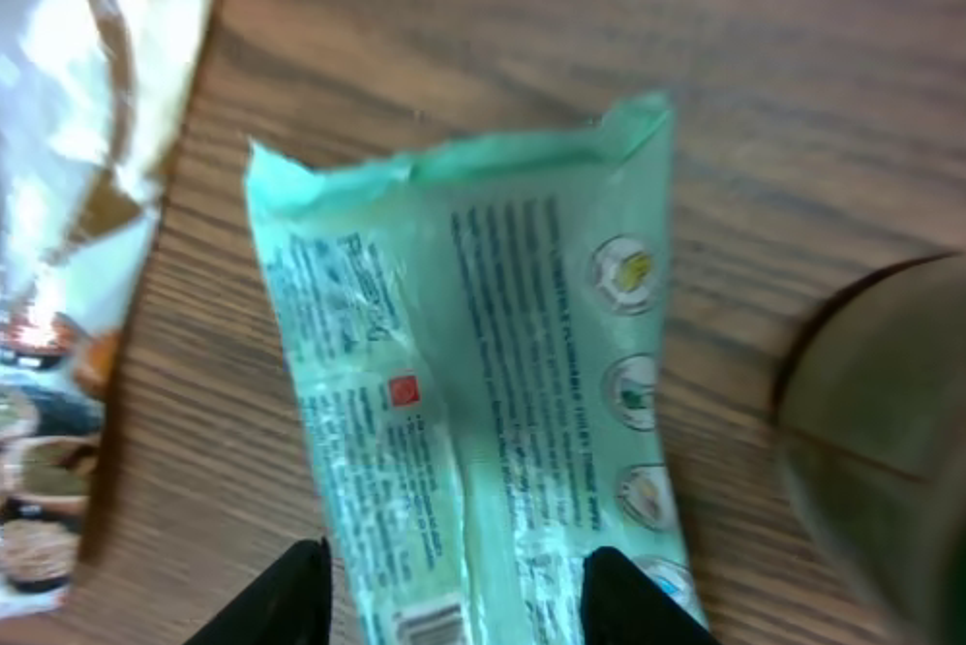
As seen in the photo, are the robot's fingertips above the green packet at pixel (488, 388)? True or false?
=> false
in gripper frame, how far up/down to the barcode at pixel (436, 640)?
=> down: 3.4 cm
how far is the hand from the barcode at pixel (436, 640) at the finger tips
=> about 3.8 cm
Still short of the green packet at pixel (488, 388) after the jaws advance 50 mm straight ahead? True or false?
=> false
